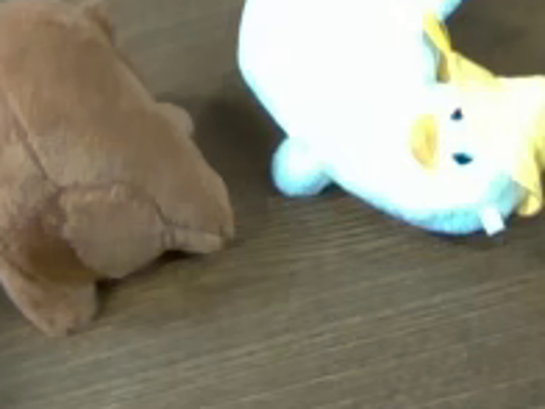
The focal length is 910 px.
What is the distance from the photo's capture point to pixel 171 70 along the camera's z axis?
0.40 metres

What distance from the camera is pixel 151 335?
12.13 inches

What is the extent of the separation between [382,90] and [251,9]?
6.8cm

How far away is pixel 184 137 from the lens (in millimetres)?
304

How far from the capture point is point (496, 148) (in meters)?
0.27

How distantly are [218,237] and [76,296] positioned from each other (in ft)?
0.17

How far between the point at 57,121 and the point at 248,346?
0.09m

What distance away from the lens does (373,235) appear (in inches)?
12.33

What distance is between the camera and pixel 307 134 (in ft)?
1.00

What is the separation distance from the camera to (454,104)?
276mm

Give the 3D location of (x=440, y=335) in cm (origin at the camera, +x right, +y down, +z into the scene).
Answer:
(5.1, 3.9, 28.1)

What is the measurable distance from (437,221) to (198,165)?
81 millimetres

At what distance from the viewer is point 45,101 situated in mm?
275

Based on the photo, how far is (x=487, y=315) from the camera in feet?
0.92

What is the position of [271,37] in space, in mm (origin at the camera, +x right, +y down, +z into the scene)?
(0, -59, 311)

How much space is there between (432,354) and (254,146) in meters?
0.12

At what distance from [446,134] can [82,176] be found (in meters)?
0.11

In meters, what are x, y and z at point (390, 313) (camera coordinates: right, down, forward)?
(0.037, 0.033, 0.290)
